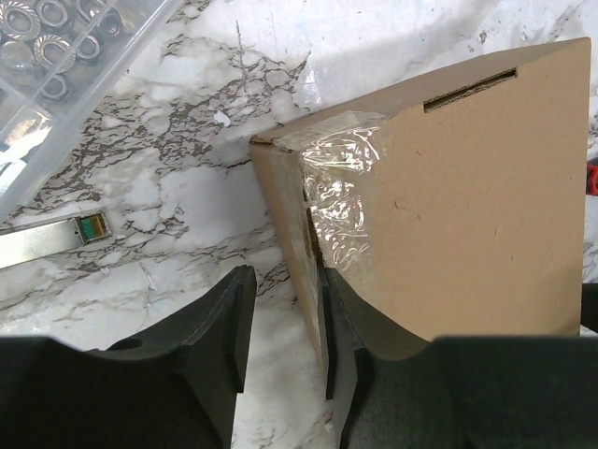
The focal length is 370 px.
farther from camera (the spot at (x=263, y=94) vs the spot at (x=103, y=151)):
The spot at (x=263, y=94).
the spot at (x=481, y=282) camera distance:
20.1 cm.
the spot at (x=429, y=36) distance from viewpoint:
22.1 cm.
